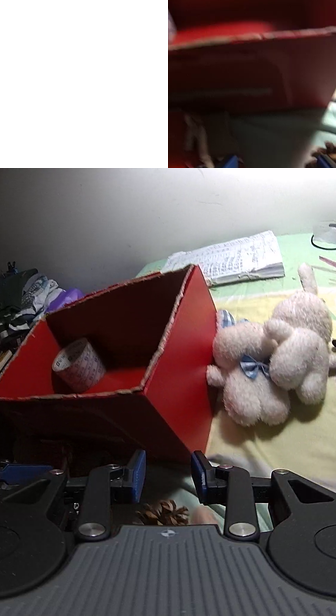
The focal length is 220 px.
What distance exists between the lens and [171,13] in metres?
0.333

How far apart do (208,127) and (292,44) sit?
4.45 inches

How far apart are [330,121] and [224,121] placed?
10.4 centimetres

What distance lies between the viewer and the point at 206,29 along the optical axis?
0.318 meters

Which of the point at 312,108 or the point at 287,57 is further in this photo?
the point at 312,108

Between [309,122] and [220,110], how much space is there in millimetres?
88

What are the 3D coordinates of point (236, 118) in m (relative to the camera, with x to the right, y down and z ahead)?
(-0.016, 0.035, 0.228)

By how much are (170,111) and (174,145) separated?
0.036 meters

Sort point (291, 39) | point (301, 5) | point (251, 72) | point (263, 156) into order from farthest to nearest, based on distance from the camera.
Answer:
1. point (301, 5)
2. point (263, 156)
3. point (251, 72)
4. point (291, 39)

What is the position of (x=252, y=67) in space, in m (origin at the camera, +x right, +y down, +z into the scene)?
(0.000, -0.012, 0.163)

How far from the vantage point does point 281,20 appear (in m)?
0.303

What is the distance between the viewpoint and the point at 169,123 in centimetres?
20.0

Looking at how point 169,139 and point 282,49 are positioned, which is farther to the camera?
point 169,139

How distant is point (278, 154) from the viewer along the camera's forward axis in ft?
0.667

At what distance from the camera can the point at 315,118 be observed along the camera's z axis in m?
0.215

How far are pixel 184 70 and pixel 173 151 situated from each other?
0.075 meters

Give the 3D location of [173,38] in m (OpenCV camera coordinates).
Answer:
(-0.118, -0.068, 0.316)

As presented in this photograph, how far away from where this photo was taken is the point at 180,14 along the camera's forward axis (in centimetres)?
33.5

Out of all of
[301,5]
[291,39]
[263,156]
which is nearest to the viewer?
[291,39]

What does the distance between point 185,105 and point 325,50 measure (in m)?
0.139

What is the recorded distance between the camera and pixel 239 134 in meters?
0.218

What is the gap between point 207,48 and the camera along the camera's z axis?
143mm

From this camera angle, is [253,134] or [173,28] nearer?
[253,134]
